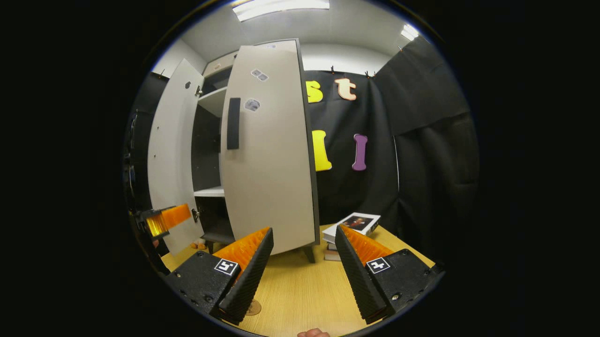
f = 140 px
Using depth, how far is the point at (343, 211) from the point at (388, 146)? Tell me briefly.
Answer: The distance separating the point at (343, 211) and the point at (388, 146) is roughly 67.3 cm.
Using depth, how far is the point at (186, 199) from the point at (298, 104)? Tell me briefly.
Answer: The distance separating the point at (186, 199) and the point at (298, 104) is roughly 60.6 cm.
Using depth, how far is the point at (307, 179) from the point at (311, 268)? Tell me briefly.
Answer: The distance separating the point at (307, 179) and the point at (311, 268) is roughly 33.7 cm.
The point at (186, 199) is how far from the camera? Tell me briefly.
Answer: The point at (186, 199) sits 44.7 cm from the camera.
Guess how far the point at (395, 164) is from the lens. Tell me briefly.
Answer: The range from the camera to the point at (395, 164) is 93.0 cm.
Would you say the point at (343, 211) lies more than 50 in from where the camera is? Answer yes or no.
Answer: No
